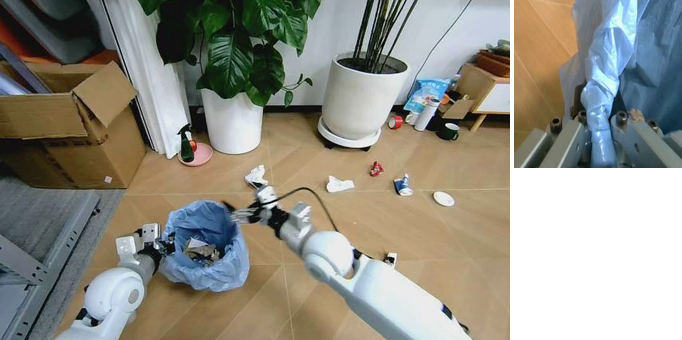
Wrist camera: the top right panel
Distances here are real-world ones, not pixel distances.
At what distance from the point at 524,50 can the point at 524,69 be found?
5.5cm

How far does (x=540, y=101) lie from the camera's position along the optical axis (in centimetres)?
38.6

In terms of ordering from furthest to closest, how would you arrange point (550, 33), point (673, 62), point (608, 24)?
point (550, 33), point (673, 62), point (608, 24)

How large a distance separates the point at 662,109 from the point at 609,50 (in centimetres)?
17.5

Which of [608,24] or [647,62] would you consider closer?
[608,24]

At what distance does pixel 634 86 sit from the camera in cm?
24.0

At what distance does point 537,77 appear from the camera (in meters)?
0.41

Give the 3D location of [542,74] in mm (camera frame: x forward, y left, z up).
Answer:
(416, 177, 23)

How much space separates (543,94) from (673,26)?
343 millimetres

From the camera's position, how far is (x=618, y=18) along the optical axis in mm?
101

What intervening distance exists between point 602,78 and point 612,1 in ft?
0.14

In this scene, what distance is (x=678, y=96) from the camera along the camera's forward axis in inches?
8.71

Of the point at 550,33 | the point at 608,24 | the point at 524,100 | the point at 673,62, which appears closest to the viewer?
the point at 608,24

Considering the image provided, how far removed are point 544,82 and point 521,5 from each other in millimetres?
271

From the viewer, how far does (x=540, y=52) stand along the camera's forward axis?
441 millimetres

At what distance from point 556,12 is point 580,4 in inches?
17.04

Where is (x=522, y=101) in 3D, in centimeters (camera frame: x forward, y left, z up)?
(37.2, 21.8, -3.7)

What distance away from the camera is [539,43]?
1.485 feet

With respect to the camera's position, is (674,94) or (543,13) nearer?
(674,94)

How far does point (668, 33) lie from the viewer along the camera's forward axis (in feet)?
0.63

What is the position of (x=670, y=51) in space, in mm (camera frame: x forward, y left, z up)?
(203, -102, 34)

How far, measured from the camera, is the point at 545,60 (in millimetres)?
435

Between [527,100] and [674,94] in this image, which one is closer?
[674,94]
